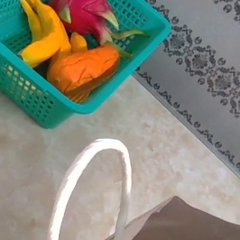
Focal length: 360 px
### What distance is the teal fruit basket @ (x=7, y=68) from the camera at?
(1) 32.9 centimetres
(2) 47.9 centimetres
2

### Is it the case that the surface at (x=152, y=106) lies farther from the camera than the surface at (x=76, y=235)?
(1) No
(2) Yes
2

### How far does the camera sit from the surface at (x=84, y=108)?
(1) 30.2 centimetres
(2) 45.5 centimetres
2

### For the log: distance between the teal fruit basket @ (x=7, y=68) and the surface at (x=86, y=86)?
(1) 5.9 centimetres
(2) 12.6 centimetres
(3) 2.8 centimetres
2

